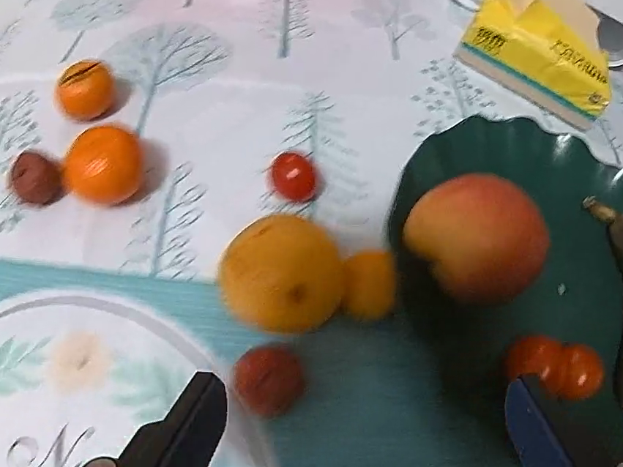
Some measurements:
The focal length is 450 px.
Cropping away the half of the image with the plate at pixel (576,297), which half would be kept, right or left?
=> left
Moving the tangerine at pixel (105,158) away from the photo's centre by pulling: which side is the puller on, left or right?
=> left
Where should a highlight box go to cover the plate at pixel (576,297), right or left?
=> right
